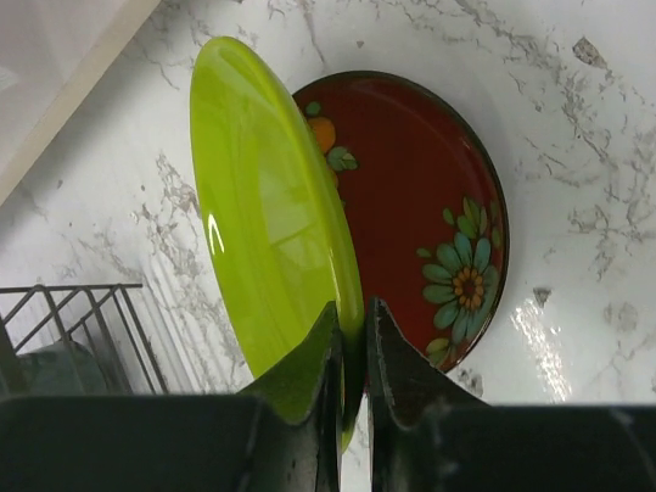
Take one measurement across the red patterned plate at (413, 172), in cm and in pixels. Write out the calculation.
Physical size ≈ 13.0 cm
Edges: (373, 72), (470, 349)
Size in pixels = √((470 - 373)² + (349 - 72)²) = 293 px
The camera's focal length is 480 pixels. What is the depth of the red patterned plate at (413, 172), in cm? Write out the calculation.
Distance from the camera = focal length · physical size / size in pixels = 480 · 13.0 / 293 = 21.3 cm
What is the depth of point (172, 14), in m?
0.316
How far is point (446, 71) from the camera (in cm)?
22.0
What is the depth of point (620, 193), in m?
0.188
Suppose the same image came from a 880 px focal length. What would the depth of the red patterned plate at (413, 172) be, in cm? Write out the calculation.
Distance from the camera = focal length · physical size / size in pixels = 880 · 13.0 / 293 = 39.0 cm
